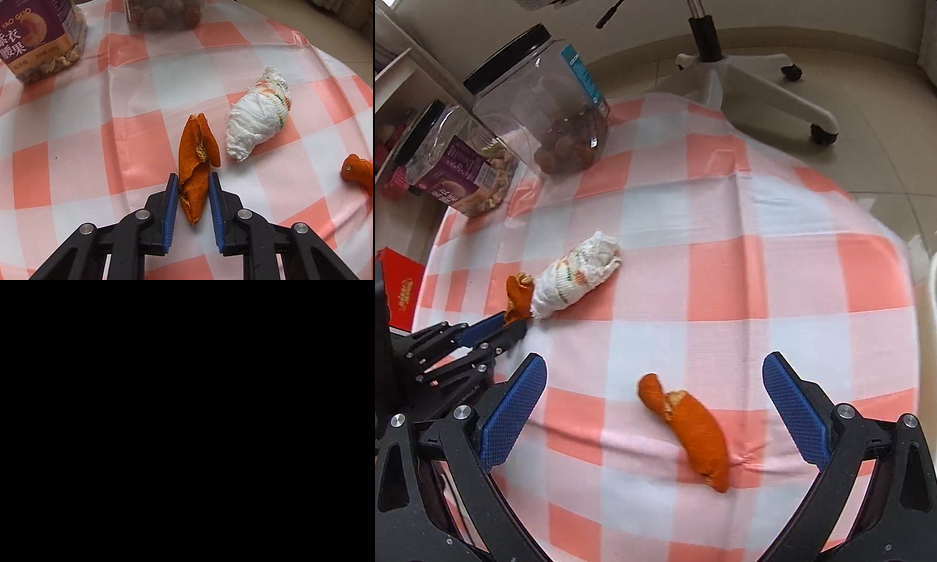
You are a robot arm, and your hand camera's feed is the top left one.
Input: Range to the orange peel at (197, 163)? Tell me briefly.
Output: Roughly 11.6 cm from the viewpoint.
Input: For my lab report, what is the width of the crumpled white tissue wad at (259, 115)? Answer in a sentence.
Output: My estimate is 3.6 cm.
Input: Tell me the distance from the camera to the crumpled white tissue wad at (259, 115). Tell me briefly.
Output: Looks like 12.0 cm.
